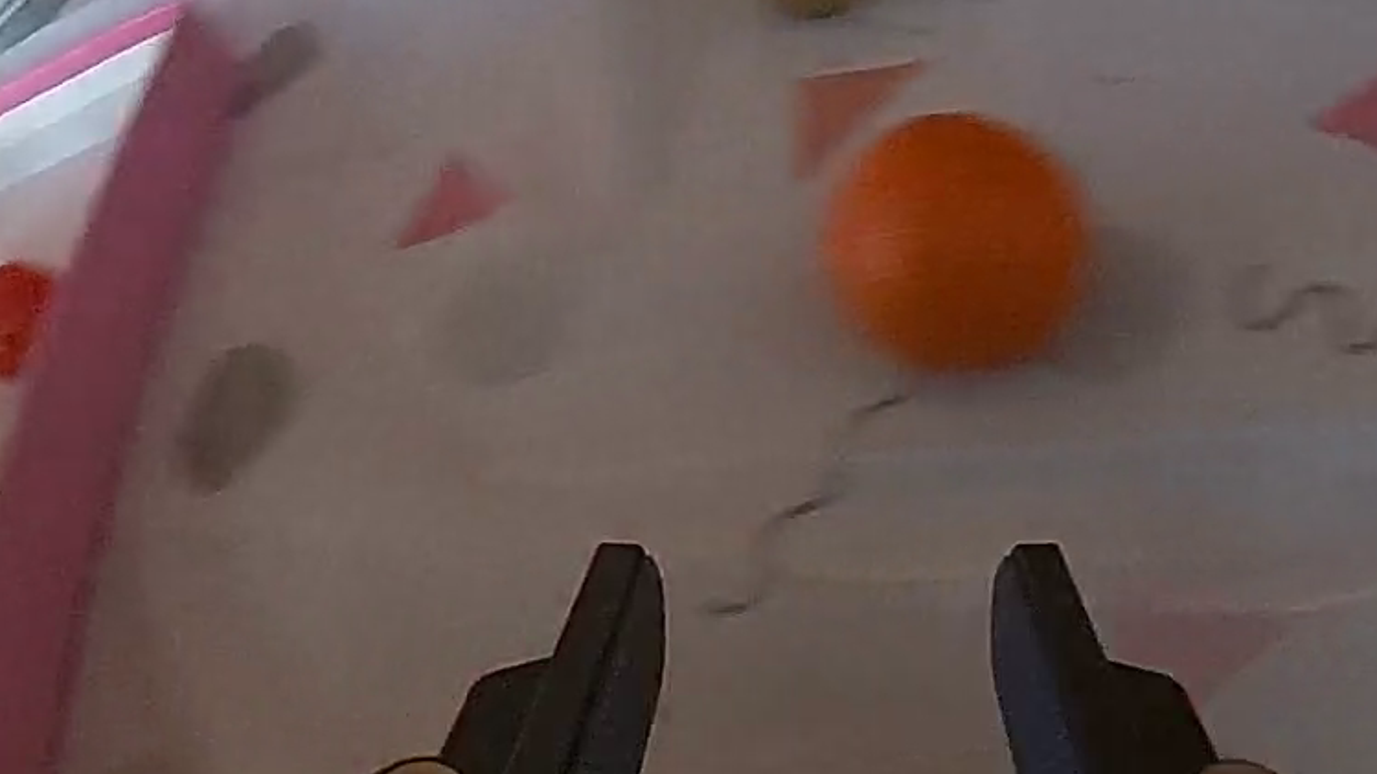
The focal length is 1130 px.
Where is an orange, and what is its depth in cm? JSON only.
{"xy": [956, 228], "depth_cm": 15.5}
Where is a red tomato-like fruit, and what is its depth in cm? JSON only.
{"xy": [6, 304], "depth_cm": 21.0}
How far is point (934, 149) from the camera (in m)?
0.161
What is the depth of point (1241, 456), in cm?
15.3
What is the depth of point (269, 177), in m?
0.245
